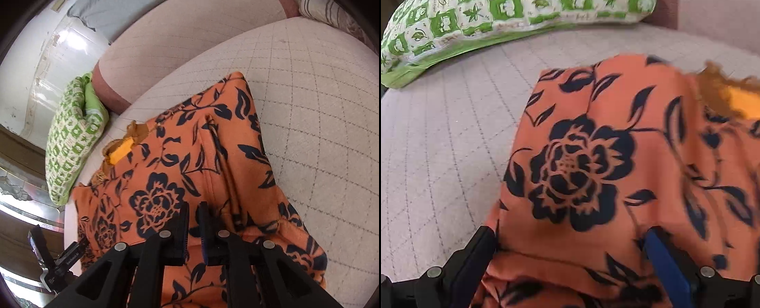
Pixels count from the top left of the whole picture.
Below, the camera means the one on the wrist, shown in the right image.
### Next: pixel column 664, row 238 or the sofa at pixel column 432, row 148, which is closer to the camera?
Pixel column 664, row 238 is closest.

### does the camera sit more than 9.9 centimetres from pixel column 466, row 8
Yes

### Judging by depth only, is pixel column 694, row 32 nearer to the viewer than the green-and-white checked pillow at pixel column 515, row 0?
No

